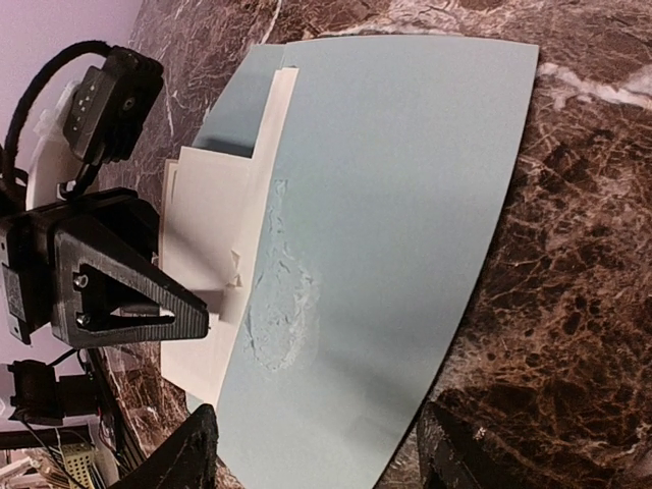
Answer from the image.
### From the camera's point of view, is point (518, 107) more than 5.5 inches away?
nope

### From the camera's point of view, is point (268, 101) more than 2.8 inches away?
yep

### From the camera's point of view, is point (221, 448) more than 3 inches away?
yep

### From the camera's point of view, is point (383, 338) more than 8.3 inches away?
nope

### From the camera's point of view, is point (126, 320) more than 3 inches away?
yep

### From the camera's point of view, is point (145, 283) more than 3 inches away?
yep

